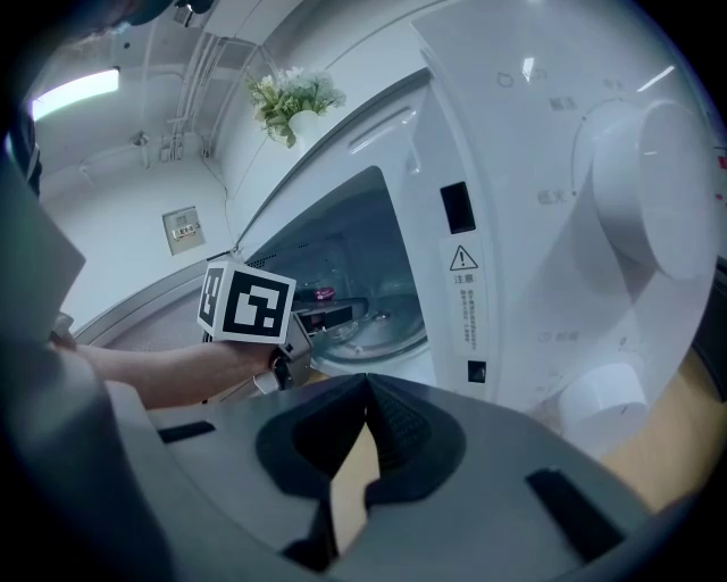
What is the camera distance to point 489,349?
0.087m

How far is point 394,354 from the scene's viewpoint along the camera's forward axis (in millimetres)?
209

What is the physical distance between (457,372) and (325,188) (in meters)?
0.157

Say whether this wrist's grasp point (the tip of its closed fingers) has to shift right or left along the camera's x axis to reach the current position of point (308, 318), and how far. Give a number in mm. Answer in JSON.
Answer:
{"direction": "left", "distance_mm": 57}

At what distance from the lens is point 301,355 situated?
0.178m

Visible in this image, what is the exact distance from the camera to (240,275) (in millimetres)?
123

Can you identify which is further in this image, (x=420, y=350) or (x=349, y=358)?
(x=349, y=358)

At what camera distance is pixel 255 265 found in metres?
0.275

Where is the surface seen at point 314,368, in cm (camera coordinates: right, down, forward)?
(-8.8, 13.4, 27.2)

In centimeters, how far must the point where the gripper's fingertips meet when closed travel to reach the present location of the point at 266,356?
11.7

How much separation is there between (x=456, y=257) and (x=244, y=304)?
15.6 cm

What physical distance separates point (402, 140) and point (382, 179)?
3.0 cm

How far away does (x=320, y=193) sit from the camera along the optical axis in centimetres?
10.7

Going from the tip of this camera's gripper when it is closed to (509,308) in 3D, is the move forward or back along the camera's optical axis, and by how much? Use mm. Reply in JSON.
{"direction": "back", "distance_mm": 35}

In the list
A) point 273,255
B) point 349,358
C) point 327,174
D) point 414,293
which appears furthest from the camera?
point 414,293

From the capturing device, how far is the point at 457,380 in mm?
111

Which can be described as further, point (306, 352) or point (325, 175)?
point (306, 352)

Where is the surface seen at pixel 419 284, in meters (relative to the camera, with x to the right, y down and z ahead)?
(0.032, -0.003, 0.097)

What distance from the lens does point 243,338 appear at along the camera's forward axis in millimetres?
126

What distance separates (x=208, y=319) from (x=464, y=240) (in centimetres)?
19.4

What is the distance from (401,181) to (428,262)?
0.144 feet

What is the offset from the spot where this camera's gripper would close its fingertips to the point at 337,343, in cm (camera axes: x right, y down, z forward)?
(-3.8, 3.4, 16.4)

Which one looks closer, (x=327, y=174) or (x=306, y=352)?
(x=327, y=174)

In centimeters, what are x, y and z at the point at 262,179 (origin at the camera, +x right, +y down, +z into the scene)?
(-98.9, -108.0, 134.0)

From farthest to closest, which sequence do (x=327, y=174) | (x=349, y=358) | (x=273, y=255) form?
(x=273, y=255)
(x=349, y=358)
(x=327, y=174)

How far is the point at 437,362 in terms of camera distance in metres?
0.114

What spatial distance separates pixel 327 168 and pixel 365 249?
337mm
